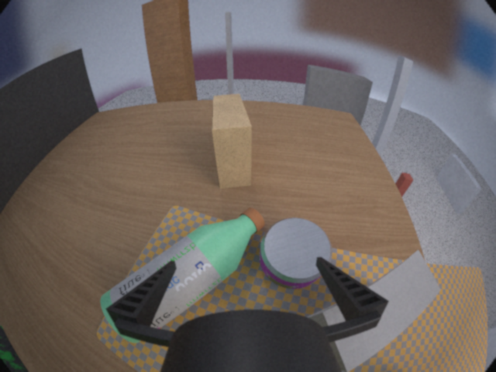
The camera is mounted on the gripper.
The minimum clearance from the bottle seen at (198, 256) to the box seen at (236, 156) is 78 millimetres.
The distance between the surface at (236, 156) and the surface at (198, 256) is 157 millimetres.
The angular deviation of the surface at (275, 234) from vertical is 90°.
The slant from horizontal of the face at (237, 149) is 90°.
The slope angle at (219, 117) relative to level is 0°.
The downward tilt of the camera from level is 45°.
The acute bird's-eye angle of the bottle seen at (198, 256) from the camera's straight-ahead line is 46°.
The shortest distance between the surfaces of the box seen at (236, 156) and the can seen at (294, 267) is 100 millimetres.
